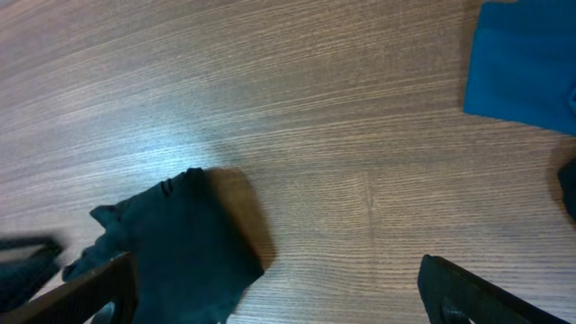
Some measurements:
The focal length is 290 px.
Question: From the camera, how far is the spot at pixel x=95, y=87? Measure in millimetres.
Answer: about 334 mm

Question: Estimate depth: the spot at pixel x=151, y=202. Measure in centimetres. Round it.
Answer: about 29 cm

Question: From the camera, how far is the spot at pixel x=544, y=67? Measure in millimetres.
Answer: about 199 mm

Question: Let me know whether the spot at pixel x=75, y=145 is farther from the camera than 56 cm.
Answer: no

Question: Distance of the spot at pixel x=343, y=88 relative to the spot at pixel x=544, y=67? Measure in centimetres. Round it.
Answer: about 14 cm

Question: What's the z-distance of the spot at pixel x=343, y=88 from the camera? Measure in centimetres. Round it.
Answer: about 25 cm

